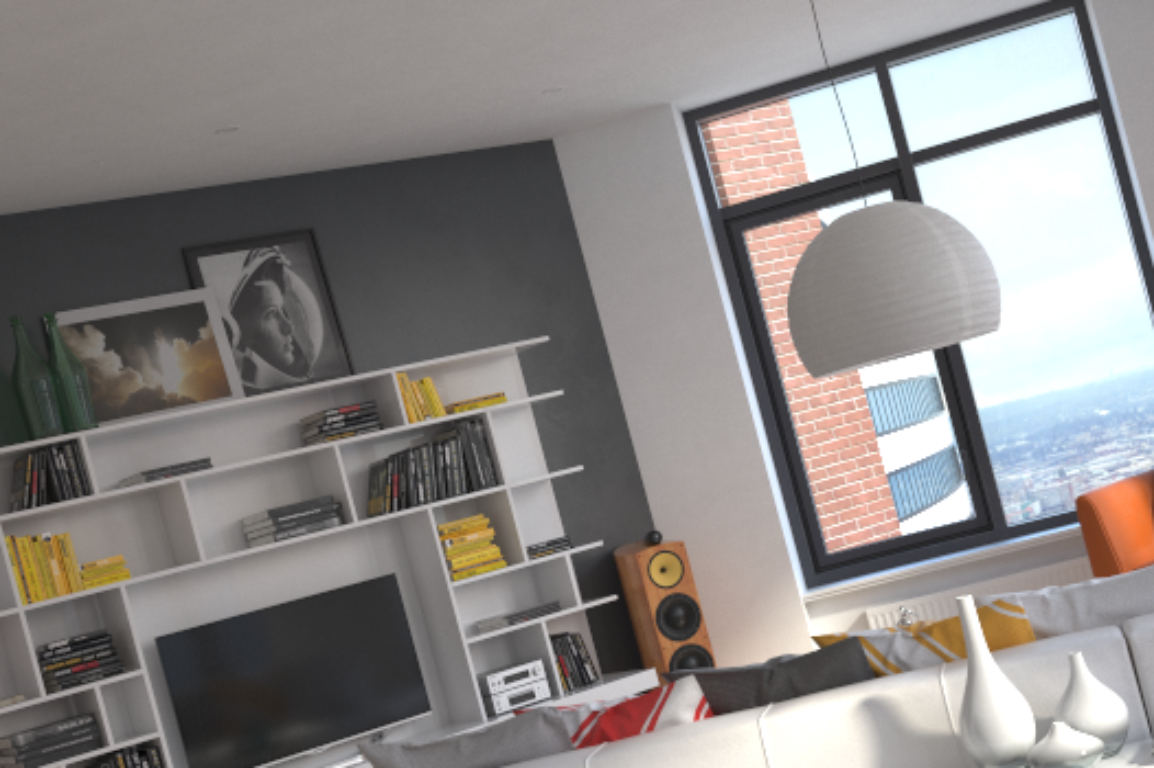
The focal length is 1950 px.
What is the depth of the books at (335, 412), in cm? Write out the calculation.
Opposite edges: (299, 422), (379, 420)
Real size: about 34.0 cm
Size in pixels = sqrt((379 - 299)^2 + (422 - 420)^2) = 80 px
Distance = focal length * real size / size in pixels = 1950 * 34.0 / 80 = 828.8 cm
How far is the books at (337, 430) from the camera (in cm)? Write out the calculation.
Opposite edges: (301, 432), (379, 416)
Real size: about 33.9 cm
Size in pixels = sqrt((379 - 301)^2 + (432 - 416)^2) = 80 px
Distance = focal length * real size / size in pixels = 1950 * 33.9 / 80 = 826.3 cm
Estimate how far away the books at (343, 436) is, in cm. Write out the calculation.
Opposite edges: (302, 439), (385, 429)
Real size: about 35.9 cm
Size in pixels = sqrt((385 - 302)^2 + (439 - 429)^2) = 84 px
Distance = focal length * real size / size in pixels = 1950 * 35.9 / 84 = 833.4 cm
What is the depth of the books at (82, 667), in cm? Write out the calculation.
Opposite edges: (42, 683), (122, 662)
Real size: about 32.1 cm
Size in pixels = sqrt((122 - 42)^2 + (683 - 662)^2) = 83 px
Distance = focal length * real size / size in pixels = 1950 * 32.1 / 83 = 754.2 cm
